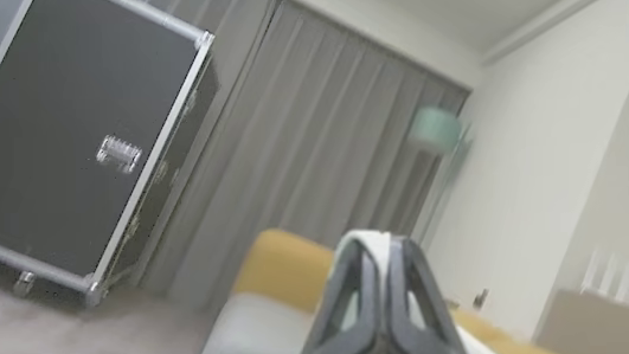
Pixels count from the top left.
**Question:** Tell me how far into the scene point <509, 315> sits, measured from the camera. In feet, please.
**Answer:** Around 6.8 feet

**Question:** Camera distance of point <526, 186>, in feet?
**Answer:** Around 8.0 feet

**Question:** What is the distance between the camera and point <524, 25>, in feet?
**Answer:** Around 10.8 feet

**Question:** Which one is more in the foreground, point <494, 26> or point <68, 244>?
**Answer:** Point <68, 244>

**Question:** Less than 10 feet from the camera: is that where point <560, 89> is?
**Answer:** Yes

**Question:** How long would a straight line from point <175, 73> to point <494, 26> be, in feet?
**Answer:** Around 6.6 feet

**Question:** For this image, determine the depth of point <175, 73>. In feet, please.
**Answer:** Around 8.3 feet

